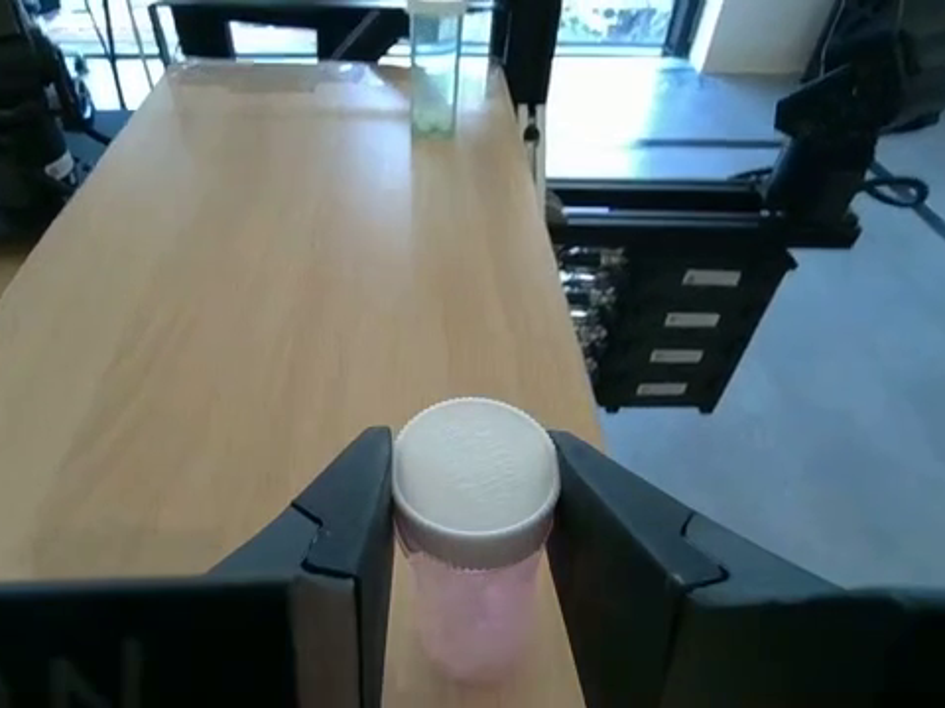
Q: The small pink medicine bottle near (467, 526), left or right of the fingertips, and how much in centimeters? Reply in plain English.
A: Should be 0.3 cm left.
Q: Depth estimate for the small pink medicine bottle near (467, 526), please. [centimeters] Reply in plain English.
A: I'd estimate 9.1 cm.
